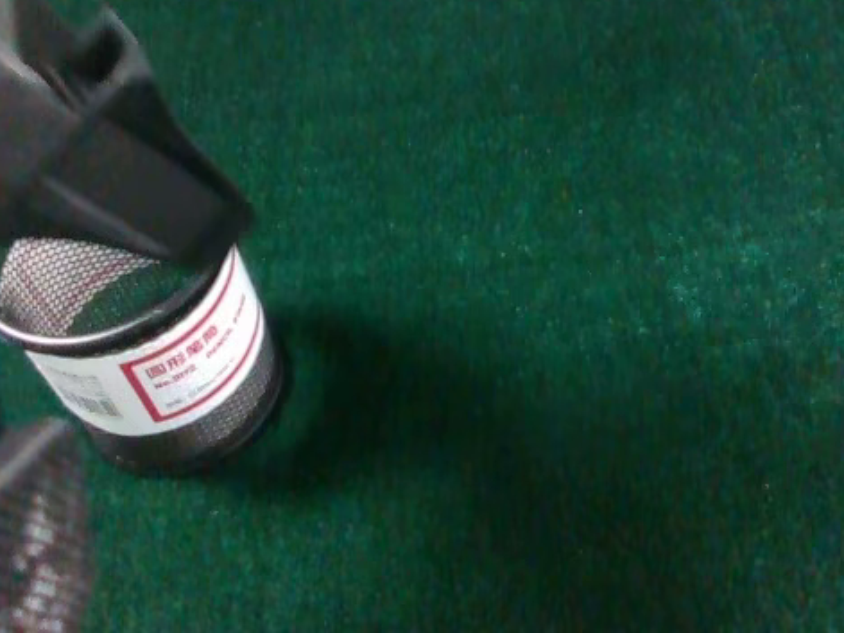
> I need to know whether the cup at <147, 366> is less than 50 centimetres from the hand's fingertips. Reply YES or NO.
YES
